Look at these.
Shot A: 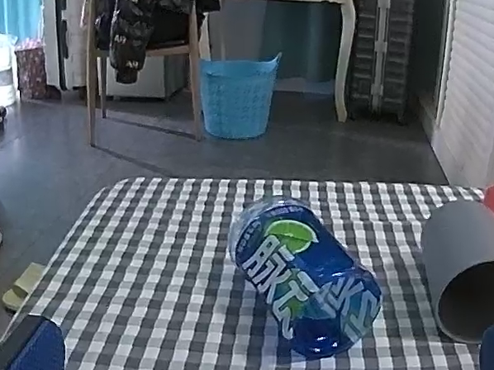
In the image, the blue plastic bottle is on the right.
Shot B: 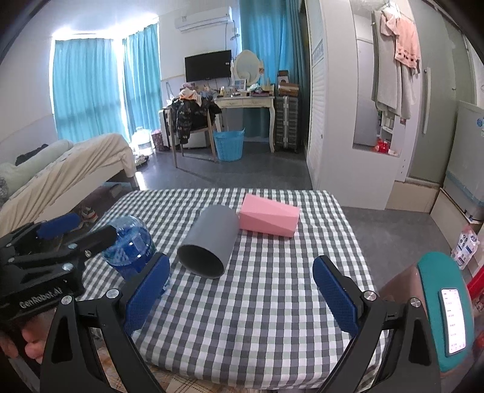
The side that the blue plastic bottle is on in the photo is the left.
